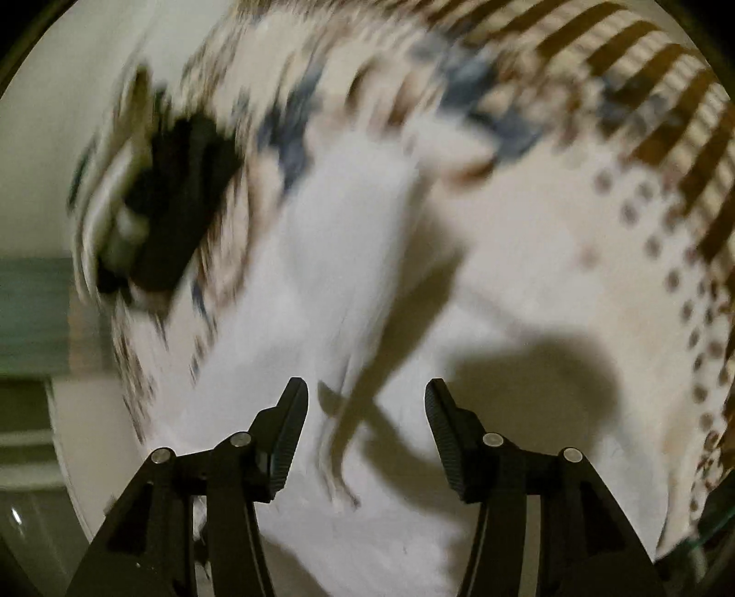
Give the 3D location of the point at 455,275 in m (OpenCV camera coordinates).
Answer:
(0.049, -0.020, 0.151)

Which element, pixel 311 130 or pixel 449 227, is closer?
pixel 449 227

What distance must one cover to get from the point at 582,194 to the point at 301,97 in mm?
264

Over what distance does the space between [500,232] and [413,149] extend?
0.079 m

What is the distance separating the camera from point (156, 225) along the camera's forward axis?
0.913 feet

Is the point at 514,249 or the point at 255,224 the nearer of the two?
the point at 514,249

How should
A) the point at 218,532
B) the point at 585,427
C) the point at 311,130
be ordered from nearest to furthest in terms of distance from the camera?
the point at 218,532
the point at 585,427
the point at 311,130

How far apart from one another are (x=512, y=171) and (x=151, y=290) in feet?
1.514

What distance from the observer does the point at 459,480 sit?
6.9cm

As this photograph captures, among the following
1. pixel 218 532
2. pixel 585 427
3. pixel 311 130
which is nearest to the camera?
pixel 218 532

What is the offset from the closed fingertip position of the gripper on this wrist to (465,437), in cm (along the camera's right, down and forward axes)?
(3.0, 0.3, -4.9)

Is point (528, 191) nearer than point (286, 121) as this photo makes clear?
Yes

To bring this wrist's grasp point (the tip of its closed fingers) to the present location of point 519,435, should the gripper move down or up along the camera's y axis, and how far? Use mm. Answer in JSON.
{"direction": "down", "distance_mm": 30}

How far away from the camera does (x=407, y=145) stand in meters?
0.164

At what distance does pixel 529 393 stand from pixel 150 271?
452 mm

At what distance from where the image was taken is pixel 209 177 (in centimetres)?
26.1

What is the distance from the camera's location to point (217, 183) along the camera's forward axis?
267mm

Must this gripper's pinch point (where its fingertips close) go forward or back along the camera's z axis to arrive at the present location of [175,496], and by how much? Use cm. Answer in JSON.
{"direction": "back", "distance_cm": 7.9}

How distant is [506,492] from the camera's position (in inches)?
2.06

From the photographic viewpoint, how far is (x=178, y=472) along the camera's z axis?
6.0 cm

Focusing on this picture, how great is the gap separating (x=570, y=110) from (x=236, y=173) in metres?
0.315

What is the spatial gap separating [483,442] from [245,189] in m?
0.311

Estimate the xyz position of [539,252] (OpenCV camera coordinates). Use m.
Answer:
(0.090, -0.031, 0.126)

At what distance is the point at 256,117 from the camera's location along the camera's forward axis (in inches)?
10.72

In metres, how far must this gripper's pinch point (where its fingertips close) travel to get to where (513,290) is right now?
0.089

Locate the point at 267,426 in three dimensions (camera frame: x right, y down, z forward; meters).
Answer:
(-0.033, 0.039, 0.087)

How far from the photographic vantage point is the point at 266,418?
9.1 cm
